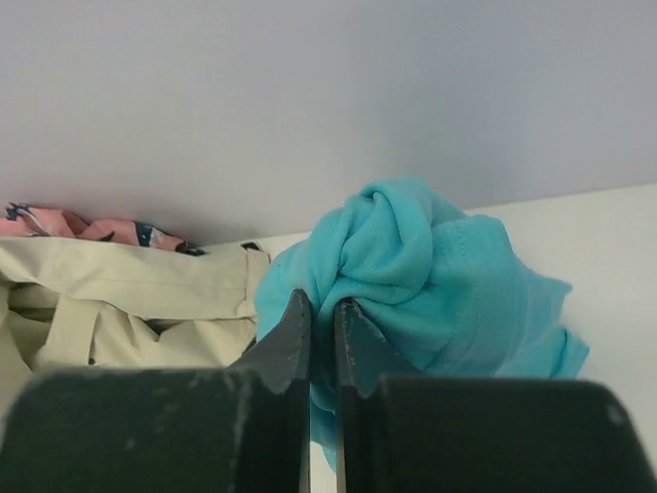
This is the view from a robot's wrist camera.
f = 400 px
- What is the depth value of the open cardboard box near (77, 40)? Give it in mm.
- open cardboard box not found
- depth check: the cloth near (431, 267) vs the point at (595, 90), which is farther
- the point at (595, 90)
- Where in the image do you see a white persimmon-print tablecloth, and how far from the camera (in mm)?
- white persimmon-print tablecloth not visible
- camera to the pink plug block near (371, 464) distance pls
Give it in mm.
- can't see any pink plug block
